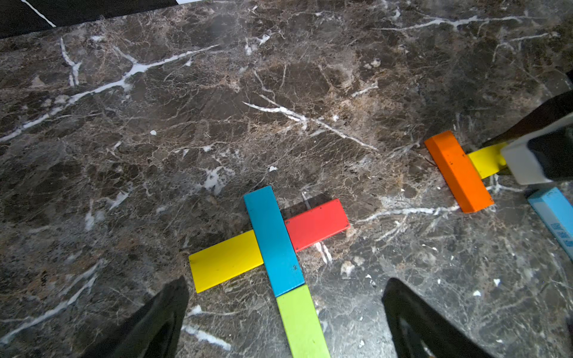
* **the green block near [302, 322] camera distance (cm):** 16.9
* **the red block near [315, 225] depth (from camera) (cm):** 19.4
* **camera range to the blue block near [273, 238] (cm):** 18.6
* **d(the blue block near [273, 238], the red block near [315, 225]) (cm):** 4.2
